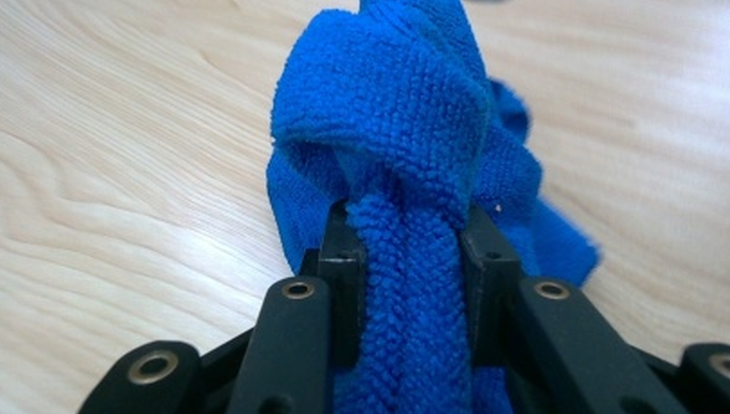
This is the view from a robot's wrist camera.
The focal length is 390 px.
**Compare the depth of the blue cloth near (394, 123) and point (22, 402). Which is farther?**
point (22, 402)

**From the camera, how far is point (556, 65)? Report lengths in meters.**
roughly 0.215 meters

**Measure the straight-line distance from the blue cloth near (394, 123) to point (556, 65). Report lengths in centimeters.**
roughly 17.7 centimeters

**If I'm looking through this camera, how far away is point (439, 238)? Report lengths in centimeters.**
roughly 8.6 centimeters

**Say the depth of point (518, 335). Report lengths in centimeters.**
roughly 7.1 centimeters

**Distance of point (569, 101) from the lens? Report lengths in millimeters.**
roughly 199 millimeters

